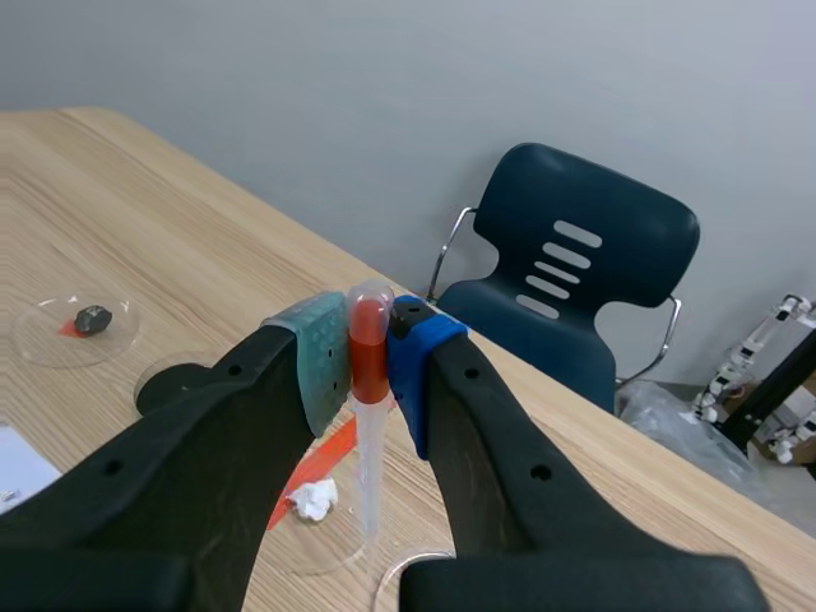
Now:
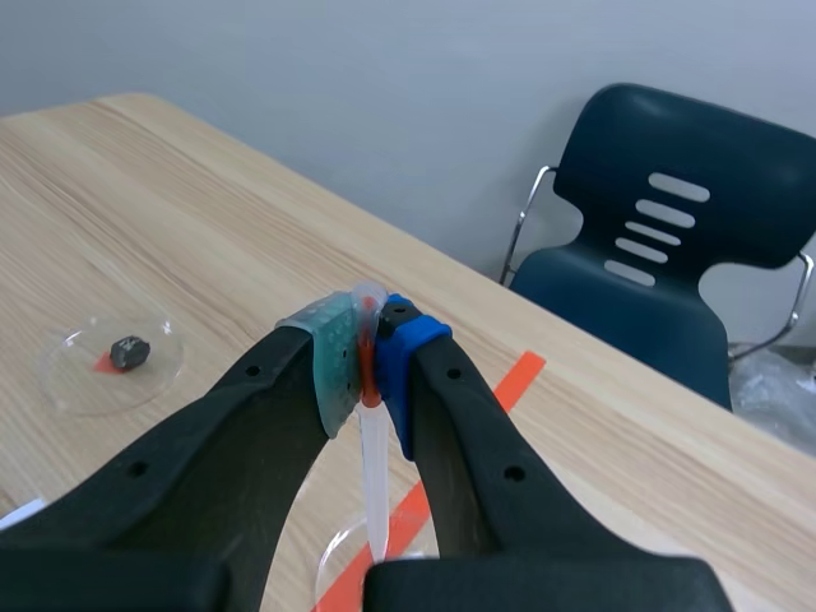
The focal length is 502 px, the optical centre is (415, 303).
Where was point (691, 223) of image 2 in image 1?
[587, 265]
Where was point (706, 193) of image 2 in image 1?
[600, 240]
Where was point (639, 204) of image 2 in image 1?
[545, 246]
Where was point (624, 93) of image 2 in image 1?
[534, 151]
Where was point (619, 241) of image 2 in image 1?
[528, 278]
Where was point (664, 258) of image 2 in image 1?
[566, 294]
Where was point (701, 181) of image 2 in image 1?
[596, 230]
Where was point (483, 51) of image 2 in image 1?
[418, 104]
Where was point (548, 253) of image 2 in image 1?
[468, 285]
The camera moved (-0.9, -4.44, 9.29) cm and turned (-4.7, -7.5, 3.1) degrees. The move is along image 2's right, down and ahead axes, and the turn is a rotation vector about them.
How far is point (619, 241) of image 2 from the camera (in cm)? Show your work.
In image 1: (528, 278)
Lens distortion: small
Without the rotation = (528, 278) rotated by (4.7, 7.5, -3.1) degrees = (598, 226)
Disparity in x = 598 − 619 = -21 px
Pixels from centre = 598 − 415 = 183 px
Depth = (focal length × move right − pixels from centre × move ahead) / disparity = (502 × (-0.9) − 183 × 9.29) / (-21) = (-451.8 − 1700.07) / (-21) = -2151.87 / (-21) = 102.5 cm
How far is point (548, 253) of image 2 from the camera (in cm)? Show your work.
In image 1: (468, 285)
Lens distortion: small
Without the rotation = (468, 285) rotated by (4.7, 7.5, -3.1) degrees = (534, 238)
Disparity in y = 238 − 253 = -15 px
Pixels from centre = 238 − 303 = -65 px
Depth = (focal length × move down − pixels from centre × move ahead) / disparity = (502 × (-4.44) − (-65) × 9.29) / (-15) = (-2228.88 − (-603.85)) / (-15) = -1625.03 / (-15) = 108.3 cm
